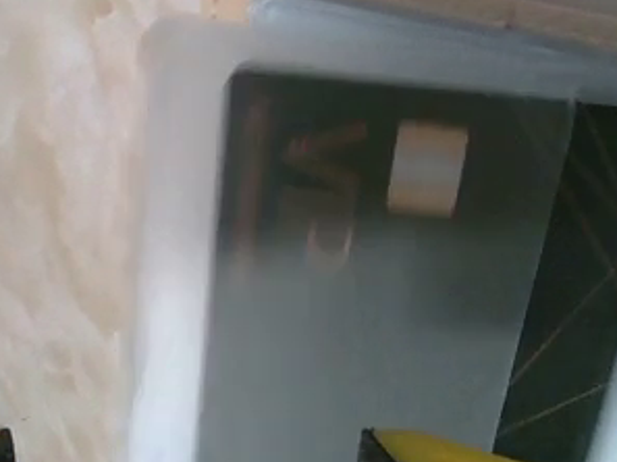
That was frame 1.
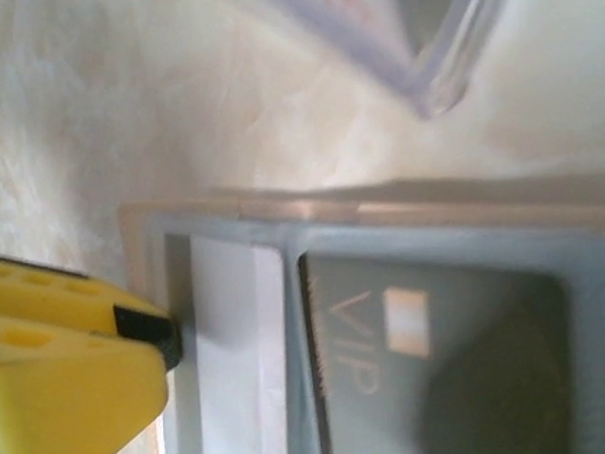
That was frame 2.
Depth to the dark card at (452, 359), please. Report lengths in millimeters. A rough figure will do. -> Looks like 98 mm.
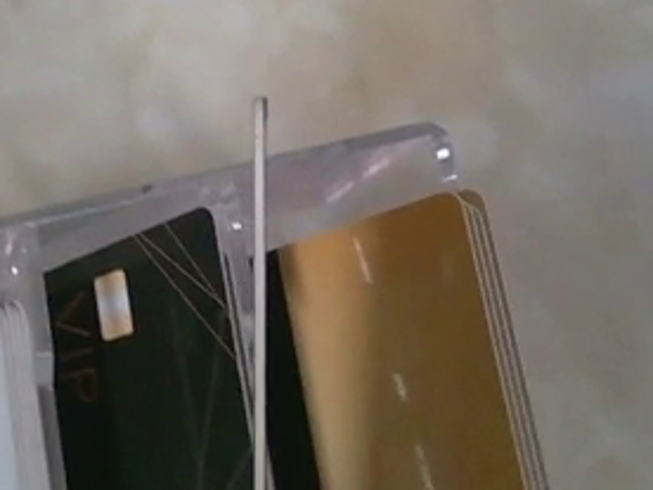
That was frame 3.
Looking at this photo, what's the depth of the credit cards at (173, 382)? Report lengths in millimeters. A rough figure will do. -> About 147 mm from the camera.
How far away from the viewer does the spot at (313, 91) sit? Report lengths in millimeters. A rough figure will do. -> 207 mm from the camera.
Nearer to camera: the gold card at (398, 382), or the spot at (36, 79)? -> The gold card at (398, 382) is in front.
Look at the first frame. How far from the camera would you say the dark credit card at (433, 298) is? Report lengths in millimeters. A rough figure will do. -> Maybe 127 mm.
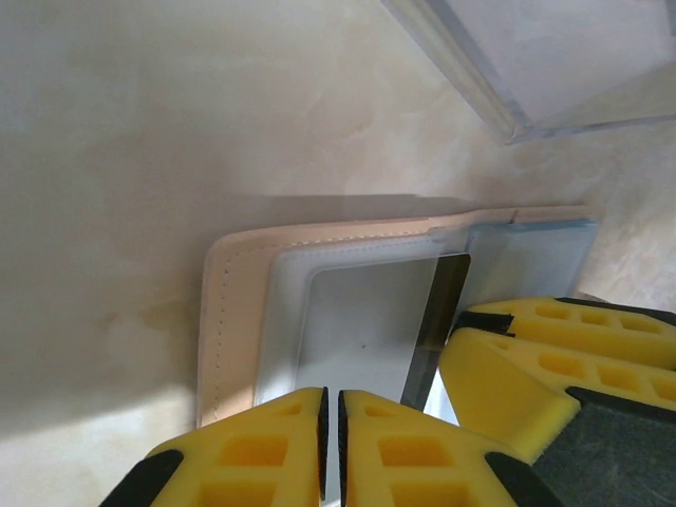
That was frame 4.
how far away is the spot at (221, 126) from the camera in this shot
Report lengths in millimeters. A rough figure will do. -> About 75 mm.
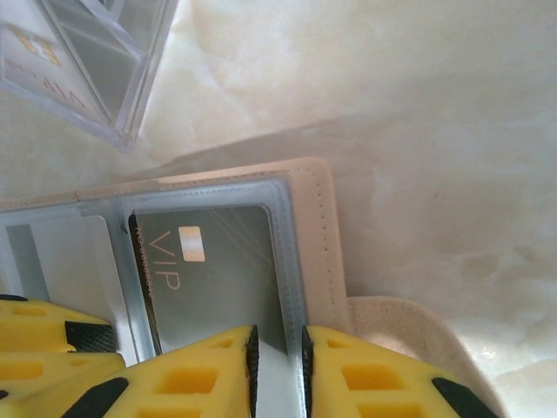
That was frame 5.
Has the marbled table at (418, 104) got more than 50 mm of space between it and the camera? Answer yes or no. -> yes
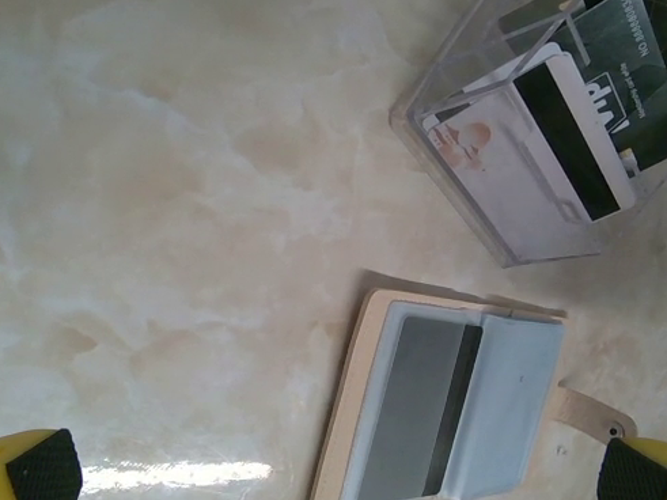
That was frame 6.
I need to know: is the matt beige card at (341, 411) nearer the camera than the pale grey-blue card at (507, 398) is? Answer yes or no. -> yes
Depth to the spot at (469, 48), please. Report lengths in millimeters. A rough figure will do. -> The depth is 211 mm.
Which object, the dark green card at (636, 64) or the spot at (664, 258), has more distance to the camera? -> The spot at (664, 258), by depth.
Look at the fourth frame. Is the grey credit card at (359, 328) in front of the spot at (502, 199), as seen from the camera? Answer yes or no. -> yes
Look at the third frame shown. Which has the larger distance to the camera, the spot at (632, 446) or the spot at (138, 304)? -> Farther: the spot at (632, 446)
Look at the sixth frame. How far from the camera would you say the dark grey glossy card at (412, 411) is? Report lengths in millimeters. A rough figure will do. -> About 237 mm.
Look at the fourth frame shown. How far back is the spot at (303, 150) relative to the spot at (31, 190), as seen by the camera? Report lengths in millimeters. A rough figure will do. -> Something like 23 mm.
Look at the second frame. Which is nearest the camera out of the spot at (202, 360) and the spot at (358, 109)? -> Should be the spot at (358, 109).
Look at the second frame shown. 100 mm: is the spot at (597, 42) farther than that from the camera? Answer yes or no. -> no
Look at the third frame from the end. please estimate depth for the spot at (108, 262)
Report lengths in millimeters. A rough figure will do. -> Approximately 74 mm.
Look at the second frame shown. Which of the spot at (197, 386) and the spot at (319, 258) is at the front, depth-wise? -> the spot at (319, 258)
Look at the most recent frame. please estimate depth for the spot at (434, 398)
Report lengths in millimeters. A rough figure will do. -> Approximately 244 mm.
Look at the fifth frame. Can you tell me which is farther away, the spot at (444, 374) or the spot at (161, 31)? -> The spot at (161, 31) is more distant.
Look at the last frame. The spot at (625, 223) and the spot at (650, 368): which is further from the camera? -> Looks like the spot at (650, 368).
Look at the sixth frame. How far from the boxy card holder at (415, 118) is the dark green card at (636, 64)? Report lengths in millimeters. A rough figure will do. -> roughly 90 mm
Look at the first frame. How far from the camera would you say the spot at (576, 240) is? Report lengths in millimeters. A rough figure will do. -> 114 mm or so.
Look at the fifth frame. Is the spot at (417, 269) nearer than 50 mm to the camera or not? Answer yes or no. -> no
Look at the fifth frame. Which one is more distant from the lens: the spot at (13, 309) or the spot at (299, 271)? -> The spot at (13, 309) is the more distant one.
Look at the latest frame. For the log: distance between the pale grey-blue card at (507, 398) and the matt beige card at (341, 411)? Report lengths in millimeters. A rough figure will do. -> It's about 104 mm.
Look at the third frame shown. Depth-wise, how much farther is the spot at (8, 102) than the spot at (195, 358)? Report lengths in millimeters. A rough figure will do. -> 58 mm more distance.
